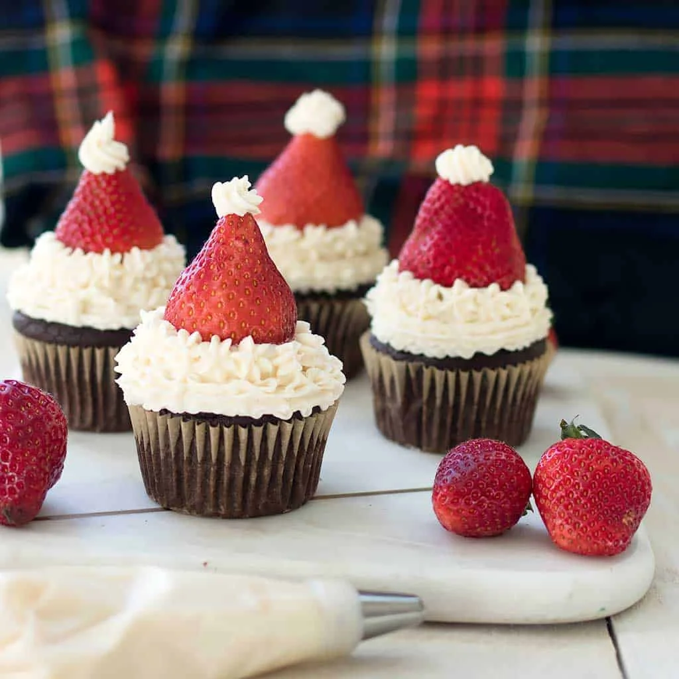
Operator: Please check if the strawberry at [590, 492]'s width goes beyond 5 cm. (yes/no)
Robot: no
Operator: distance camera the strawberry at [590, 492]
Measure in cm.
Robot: 55.2
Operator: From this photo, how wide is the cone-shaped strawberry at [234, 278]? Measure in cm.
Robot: 3.4
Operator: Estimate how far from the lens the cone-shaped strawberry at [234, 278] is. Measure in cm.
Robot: 58.1
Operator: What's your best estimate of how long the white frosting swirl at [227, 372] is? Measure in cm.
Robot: 7.3
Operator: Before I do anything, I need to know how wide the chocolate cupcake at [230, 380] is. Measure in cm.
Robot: 7.3
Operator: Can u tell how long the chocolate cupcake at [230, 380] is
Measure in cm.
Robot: 10.8
